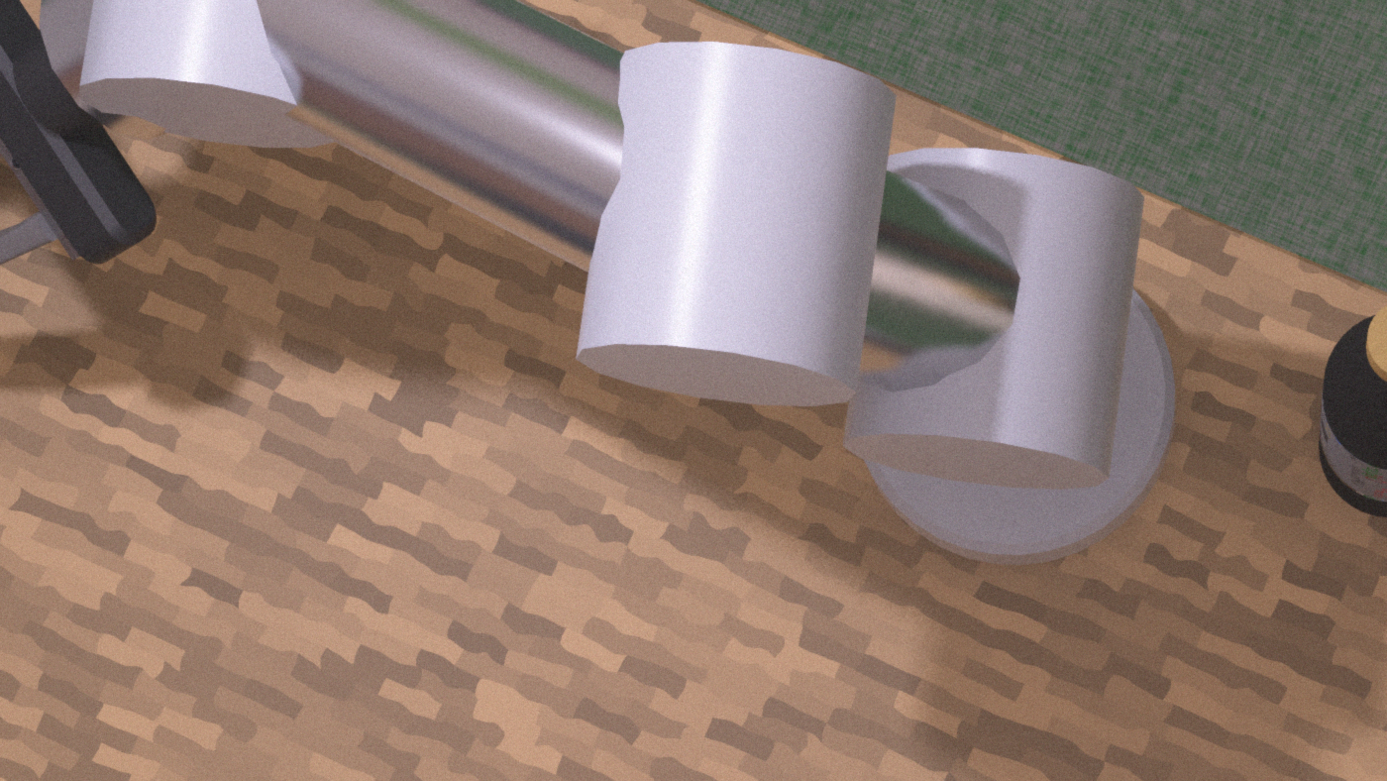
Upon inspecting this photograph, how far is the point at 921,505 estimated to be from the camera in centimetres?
206.3

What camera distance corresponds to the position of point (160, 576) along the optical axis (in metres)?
2.129

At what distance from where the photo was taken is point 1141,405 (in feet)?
6.760

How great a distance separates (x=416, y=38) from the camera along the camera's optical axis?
1.834 m

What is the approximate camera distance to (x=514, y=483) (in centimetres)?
211.9

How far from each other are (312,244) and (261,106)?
0.275m

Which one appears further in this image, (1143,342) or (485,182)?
(1143,342)

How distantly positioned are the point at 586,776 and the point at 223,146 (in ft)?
1.052

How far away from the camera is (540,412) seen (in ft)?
6.968

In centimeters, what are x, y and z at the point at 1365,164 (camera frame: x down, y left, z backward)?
(-13.1, -38.9, -287.5)

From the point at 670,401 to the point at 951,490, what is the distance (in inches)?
5.31

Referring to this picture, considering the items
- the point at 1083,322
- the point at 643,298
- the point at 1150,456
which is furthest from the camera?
the point at 1150,456

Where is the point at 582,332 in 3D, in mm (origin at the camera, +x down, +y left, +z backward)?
(-21, 40, -1802)

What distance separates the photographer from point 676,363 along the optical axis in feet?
5.875

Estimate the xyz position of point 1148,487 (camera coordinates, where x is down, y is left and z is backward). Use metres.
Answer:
(0.040, -0.190, -2.071)

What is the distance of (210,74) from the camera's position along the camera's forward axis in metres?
1.852

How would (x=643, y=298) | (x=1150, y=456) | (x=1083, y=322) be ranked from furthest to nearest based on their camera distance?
(x=1150, y=456)
(x=1083, y=322)
(x=643, y=298)

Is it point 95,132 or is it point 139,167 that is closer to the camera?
point 95,132

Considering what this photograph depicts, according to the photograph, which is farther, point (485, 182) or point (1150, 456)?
point (1150, 456)

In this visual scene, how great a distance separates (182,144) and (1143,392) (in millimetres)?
436

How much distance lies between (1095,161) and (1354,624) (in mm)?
857

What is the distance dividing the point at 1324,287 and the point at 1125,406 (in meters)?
0.106

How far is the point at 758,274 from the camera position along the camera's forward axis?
5.777ft
